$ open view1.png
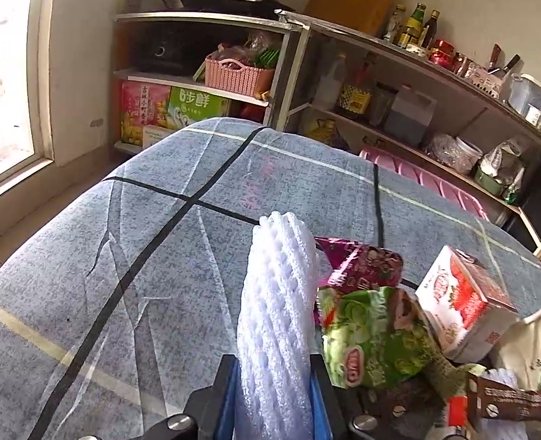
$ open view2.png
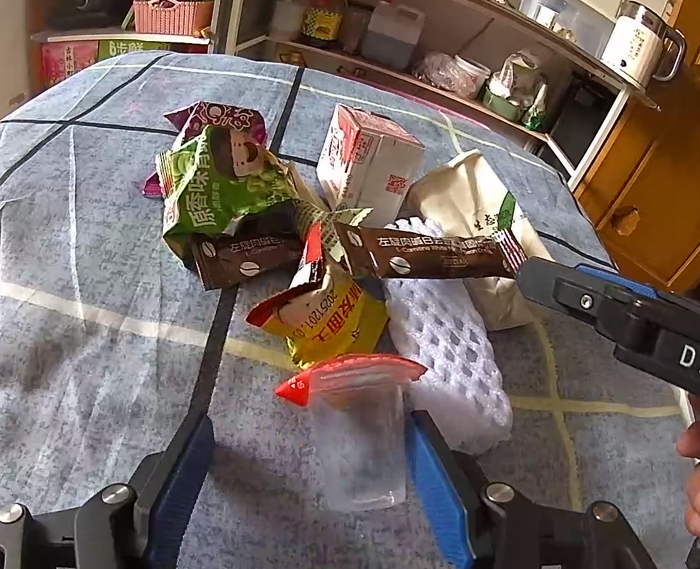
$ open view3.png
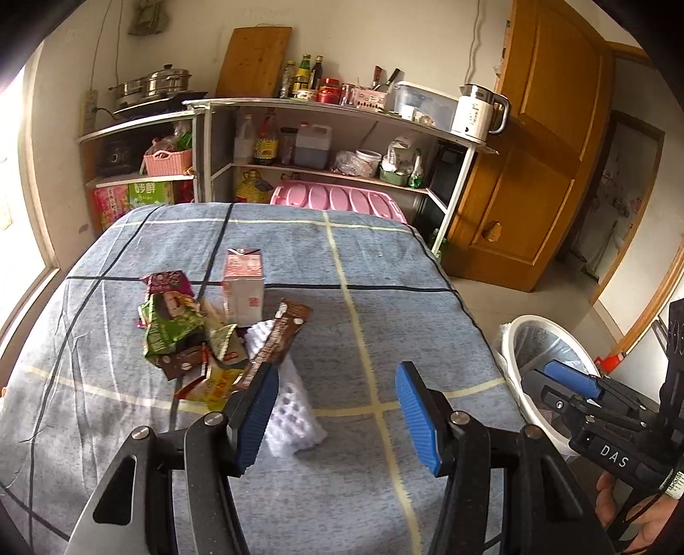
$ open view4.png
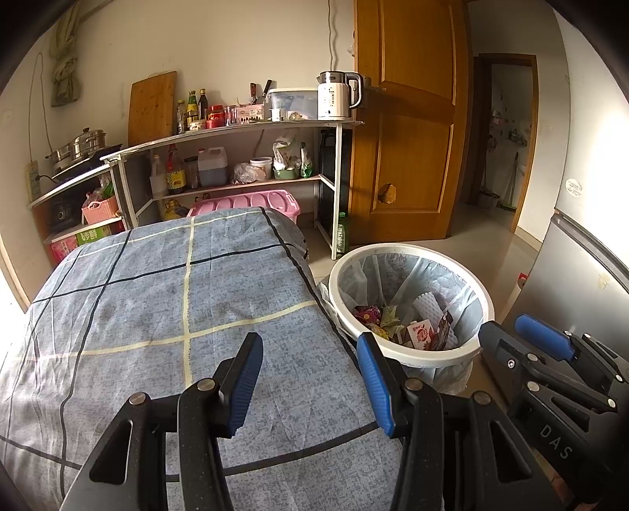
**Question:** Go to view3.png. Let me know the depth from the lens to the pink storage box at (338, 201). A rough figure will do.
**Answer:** 1.03m

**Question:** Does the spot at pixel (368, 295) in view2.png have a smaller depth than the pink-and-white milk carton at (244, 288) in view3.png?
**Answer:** yep

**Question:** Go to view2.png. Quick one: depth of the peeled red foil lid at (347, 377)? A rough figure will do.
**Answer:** 0.11m

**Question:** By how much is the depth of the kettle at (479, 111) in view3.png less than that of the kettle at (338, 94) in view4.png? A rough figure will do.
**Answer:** 0.12m

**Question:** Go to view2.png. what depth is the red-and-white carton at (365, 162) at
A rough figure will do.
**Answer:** 0.18m

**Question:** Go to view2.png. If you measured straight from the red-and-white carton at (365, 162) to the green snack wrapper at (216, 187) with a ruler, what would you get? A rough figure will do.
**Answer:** 0.07m

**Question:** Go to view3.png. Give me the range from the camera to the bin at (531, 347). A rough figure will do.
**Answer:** 0.37m

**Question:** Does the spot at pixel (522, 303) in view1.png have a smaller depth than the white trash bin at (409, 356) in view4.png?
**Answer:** nope

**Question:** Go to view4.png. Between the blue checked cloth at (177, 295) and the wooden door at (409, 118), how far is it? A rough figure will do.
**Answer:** 1.34m

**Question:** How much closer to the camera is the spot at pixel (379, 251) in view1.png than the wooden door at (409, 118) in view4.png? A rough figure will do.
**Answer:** 0.85m

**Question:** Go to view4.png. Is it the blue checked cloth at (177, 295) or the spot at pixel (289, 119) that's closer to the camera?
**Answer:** the blue checked cloth at (177, 295)

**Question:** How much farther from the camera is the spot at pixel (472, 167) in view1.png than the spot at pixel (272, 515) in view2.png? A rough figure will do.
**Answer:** 0.96m

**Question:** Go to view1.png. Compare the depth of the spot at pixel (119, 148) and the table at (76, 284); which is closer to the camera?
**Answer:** the table at (76, 284)

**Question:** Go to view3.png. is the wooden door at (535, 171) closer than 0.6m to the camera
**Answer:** nope

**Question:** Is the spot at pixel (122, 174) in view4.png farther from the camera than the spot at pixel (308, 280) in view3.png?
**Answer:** yep

